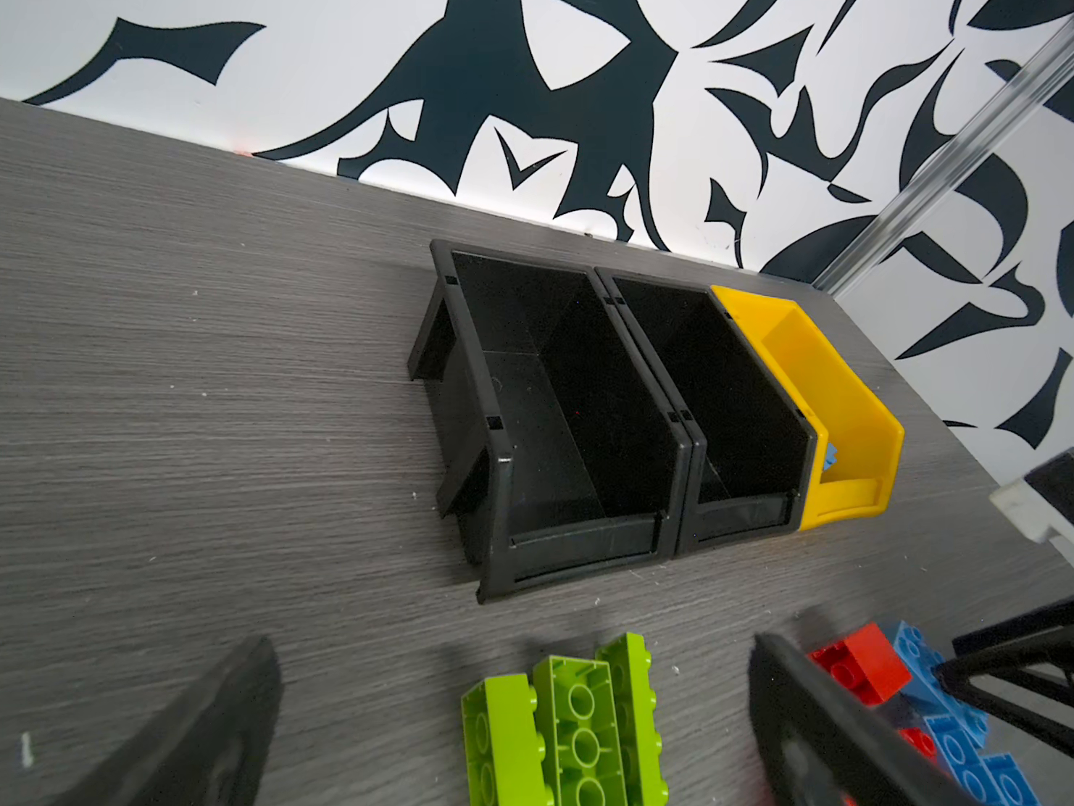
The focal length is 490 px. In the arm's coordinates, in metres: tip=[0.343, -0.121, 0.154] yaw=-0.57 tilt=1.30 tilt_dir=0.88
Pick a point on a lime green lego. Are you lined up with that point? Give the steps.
Lime green lego: at (512, 802)
Spot straight below the gripper: (365, 793)
Offset right in the image ≈ 0.048 m
Offset up in the image ≈ -0.004 m
Image right, in the arm's axes = (cos(yaw), sin(yaw)) = (cos(-0.57), sin(-0.57)) = (0.842, -0.540)
Image up, in the arm's axes = (-sin(yaw), cos(yaw)) = (0.540, 0.842)
Move = offset right × image right + offset up × image up = 0.048 × (0.842, -0.540) + (-0.004) × (0.540, 0.842) = (0.038, -0.029) m
New position = tip + move = (0.343, -0.121) + (0.038, -0.029) = (0.381, -0.150) m
Length of the move = √(0.038² + (-0.029)²) = 0.048 m
Lined up (within 0.02 m)? 0.048 ≥ 0.02, so no
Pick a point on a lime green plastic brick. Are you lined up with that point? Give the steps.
Lime green plastic brick: at (575, 717)
Spot straight below the gripper: (365, 793)
Offset right in the image ≈ 0.081 m
Offset up in the image ≈ 0.026 m
Image right, in the arm's axes = (cos(yaw), sin(yaw)) = (cos(-0.57), sin(-0.57)) = (0.842, -0.540)
Image up, in the arm's axes = (-sin(yaw), cos(yaw)) = (0.540, 0.842)
Move = offset right × image right + offset up × image up = 0.081 × (0.842, -0.540) + 0.026 × (0.540, 0.842) = (0.082, -0.022) m
New position = tip + move = (0.343, -0.121) + (0.082, -0.022) = (0.425, -0.143) m
Length of the move = √(0.082² + (-0.022)²) = 0.085 m
Lined up (within 0.02 m)? 0.085 ≥ 0.02, so no
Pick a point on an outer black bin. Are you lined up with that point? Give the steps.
Outer black bin: at (560, 428)
Spot straight below the gripper: (365, 793)
Offset right in the image ≈ 0.097 m
Offset up in the image ≈ 0.197 m
Image right, in the arm's axes = (cos(yaw), sin(yaw)) = (cos(-0.57), sin(-0.57)) = (0.842, -0.540)
Image up, in the arm's axes = (-sin(yaw), cos(yaw)) = (0.540, 0.842)
Move = offset right × image right + offset up × image up = 0.097 × (0.842, -0.540) + 0.197 × (0.540, 0.842) = (0.188, 0.113) m
New position = tip + move = (0.343, -0.121) + (0.188, 0.113) = (0.531, -0.008) m
Length of the move = √(0.188² + 0.113²) = 0.219 m
Lined up (within 0.02 m)? 0.219 ≥ 0.02, so no
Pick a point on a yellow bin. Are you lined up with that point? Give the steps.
Yellow bin: at (850, 418)
Spot straight below the gripper: (365, 793)
Offset right in the image ≈ 0.338 m
Offset up in the image ≈ 0.240 m
Image right, in the arm's axes = (cos(yaw), sin(yaw)) = (cos(-0.57), sin(-0.57)) = (0.842, -0.540)
Image up, in the arm's axes = (-sin(yaw), cos(yaw)) = (0.540, 0.842)
Move = offset right × image right + offset up × image up = 0.338 × (0.842, -0.540) + 0.240 × (0.540, 0.842) = (0.414, 0.020) m
New position = tip + move = (0.343, -0.121) + (0.414, 0.020) = (0.757, -0.101) m
Length of the move = √(0.414² + 0.020²) = 0.414 m
Lined up (within 0.02 m)? 0.414 ≥ 0.02, so no
